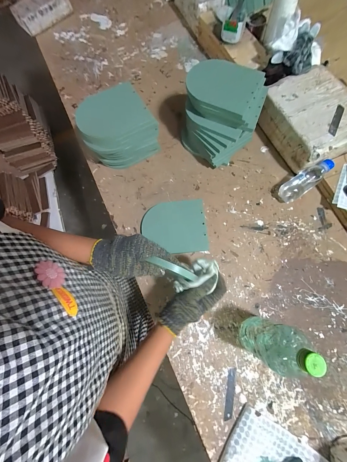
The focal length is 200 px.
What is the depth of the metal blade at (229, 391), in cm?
43.2
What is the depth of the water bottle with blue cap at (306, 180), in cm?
52.6
